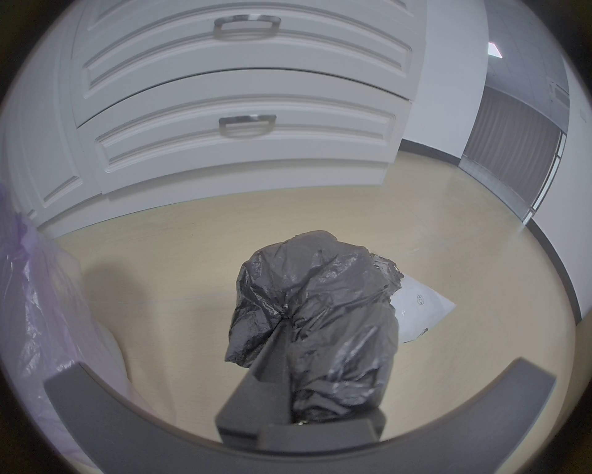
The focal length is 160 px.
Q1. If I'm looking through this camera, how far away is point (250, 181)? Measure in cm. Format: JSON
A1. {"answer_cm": 36.2}

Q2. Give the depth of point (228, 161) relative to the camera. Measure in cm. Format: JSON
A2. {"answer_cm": 30.5}

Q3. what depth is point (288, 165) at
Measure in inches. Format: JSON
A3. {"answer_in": 13.9}

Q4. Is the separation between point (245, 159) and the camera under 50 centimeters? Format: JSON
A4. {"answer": true}

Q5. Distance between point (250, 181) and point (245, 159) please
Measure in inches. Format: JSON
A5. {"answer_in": 2.4}

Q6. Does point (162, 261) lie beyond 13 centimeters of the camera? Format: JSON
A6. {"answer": true}

